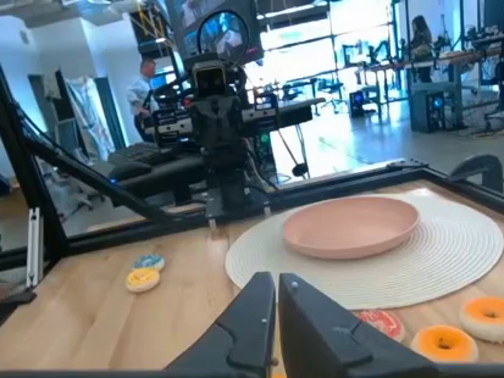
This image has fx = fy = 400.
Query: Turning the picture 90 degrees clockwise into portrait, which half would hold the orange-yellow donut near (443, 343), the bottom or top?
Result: bottom
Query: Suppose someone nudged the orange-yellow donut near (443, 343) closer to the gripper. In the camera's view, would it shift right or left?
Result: left
